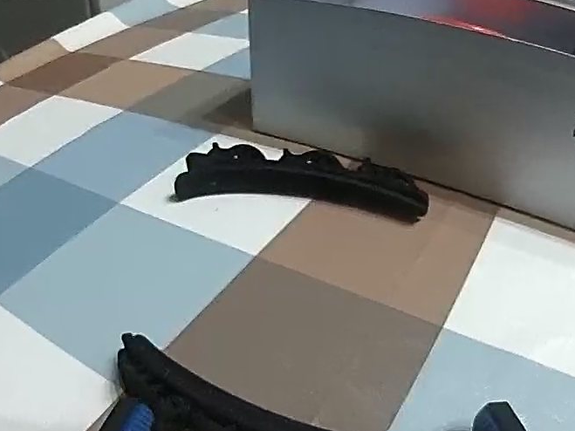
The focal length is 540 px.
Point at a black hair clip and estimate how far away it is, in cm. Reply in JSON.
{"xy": [241, 168], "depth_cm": 19.6}
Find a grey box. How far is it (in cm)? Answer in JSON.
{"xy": [546, 109], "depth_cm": 16.6}
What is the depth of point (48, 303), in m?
0.154
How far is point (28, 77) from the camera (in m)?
0.312
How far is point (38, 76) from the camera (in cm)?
30.9
